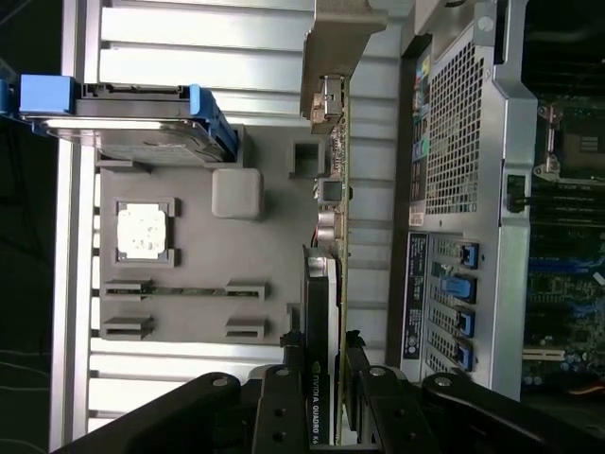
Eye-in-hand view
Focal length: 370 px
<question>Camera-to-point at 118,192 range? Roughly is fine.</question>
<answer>35 cm</answer>
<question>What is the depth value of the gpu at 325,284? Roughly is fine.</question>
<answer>14 cm</answer>
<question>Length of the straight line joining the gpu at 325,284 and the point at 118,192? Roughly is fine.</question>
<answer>29 cm</answer>
